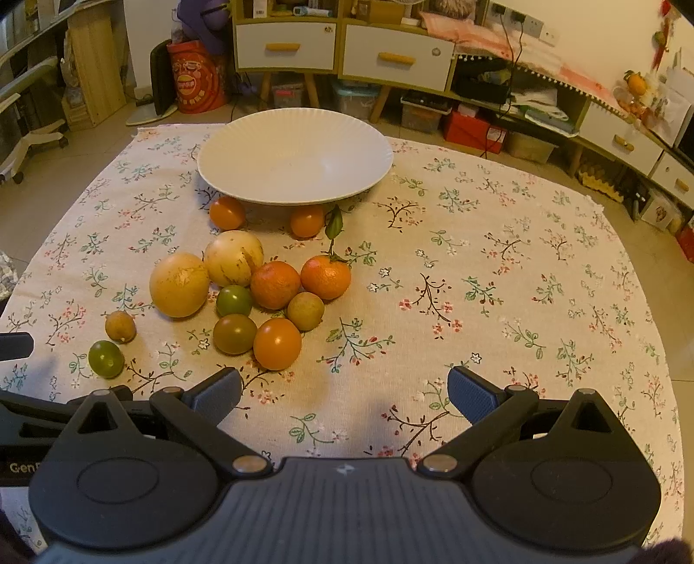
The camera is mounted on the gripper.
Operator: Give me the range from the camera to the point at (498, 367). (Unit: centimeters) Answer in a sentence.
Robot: The distance between the lens and the point at (498, 367) is 22cm.
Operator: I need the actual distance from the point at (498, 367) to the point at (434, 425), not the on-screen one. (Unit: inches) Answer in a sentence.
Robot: The actual distance between the point at (498, 367) and the point at (434, 425) is close to 3in.
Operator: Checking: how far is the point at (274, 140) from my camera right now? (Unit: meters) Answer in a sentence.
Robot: The depth of the point at (274, 140) is 0.36m.
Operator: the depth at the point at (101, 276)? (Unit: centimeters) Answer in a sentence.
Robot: The point at (101, 276) sits 25cm from the camera.
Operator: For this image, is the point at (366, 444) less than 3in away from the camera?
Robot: No.
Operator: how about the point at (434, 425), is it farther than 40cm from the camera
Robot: No.
